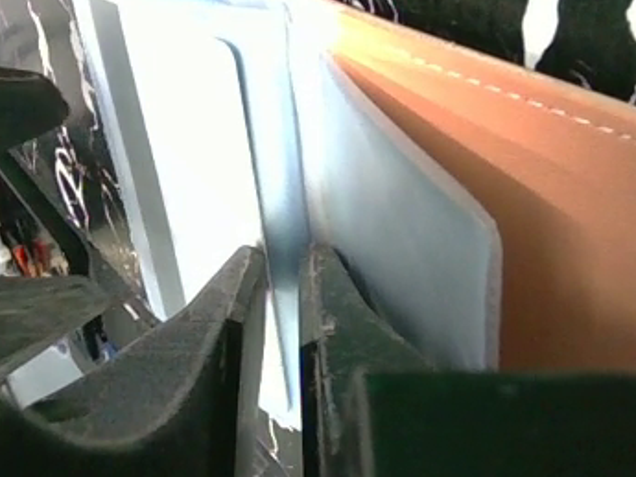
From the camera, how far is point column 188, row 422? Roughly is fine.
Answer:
Approx. 8 centimetres
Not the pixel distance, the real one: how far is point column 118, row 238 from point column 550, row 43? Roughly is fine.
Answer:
Approx. 20 centimetres
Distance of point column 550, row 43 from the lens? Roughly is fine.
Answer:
Approx. 9 centimetres
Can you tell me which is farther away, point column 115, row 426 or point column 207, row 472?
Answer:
Point column 207, row 472
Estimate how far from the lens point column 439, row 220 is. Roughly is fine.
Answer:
Approx. 10 centimetres
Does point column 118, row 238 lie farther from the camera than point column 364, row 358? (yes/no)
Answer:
Yes
